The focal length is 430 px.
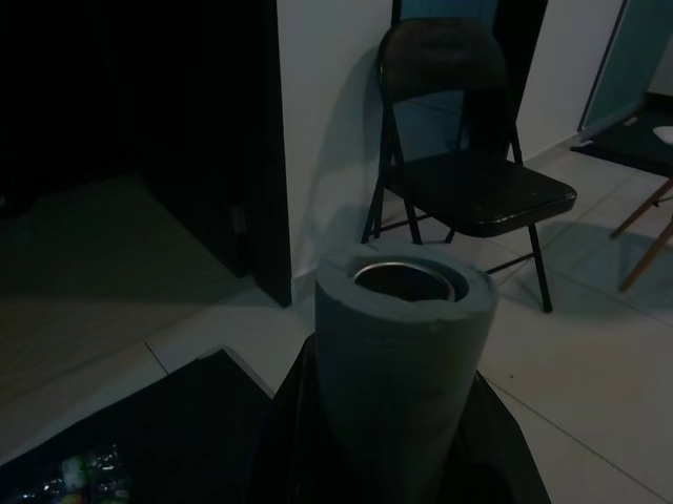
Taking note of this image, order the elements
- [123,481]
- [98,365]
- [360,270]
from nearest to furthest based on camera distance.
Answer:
[360,270], [123,481], [98,365]

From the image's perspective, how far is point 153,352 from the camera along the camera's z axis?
105.1cm

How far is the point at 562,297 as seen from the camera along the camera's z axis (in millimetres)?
1238

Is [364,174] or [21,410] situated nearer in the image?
[21,410]

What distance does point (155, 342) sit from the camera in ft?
3.537

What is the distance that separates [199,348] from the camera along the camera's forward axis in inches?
41.96

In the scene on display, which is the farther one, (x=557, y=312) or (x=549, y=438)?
(x=557, y=312)

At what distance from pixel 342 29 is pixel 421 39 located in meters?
0.191

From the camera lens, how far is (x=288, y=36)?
83.8 cm

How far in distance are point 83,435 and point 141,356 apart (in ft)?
0.705

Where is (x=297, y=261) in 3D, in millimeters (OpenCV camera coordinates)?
(-96, 43, 1149)

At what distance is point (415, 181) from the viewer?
100.6 centimetres

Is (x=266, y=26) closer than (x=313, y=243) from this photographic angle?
Yes

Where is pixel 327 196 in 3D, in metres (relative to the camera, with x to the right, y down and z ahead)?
(-0.014, -0.128, 1.118)

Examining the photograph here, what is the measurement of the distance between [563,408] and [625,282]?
0.569 meters

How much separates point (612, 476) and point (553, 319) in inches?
16.85

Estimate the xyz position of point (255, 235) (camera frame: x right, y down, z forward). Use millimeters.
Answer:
(-212, -28, 1169)

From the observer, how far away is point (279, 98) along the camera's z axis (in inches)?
34.68

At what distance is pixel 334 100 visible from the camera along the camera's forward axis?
98.8cm

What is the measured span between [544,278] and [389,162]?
0.554 m

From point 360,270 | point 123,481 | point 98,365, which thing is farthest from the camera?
point 98,365

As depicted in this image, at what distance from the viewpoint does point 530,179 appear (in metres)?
1.024

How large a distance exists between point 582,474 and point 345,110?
912mm
